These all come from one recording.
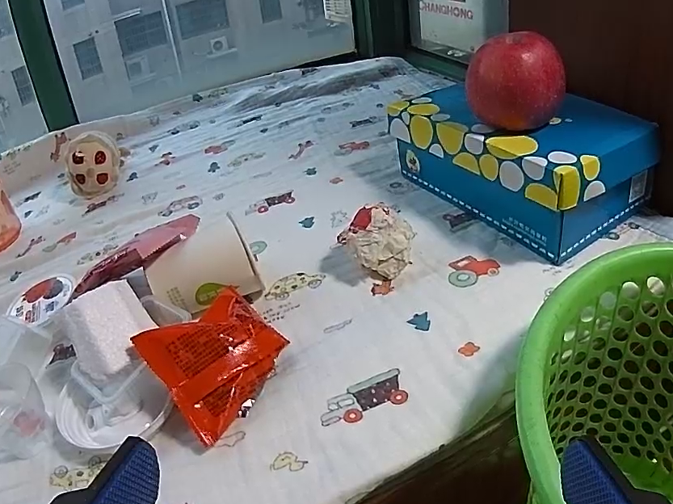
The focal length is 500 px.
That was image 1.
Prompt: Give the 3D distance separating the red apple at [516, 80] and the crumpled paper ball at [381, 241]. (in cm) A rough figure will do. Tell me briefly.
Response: Best guess: 17 cm.

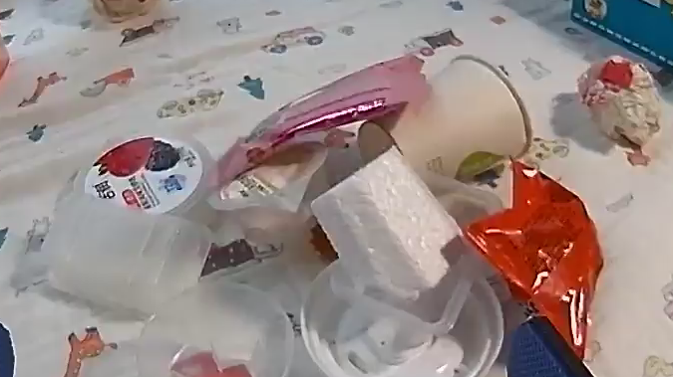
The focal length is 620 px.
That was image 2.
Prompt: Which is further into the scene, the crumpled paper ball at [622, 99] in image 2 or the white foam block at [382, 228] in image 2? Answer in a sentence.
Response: The crumpled paper ball is farther.

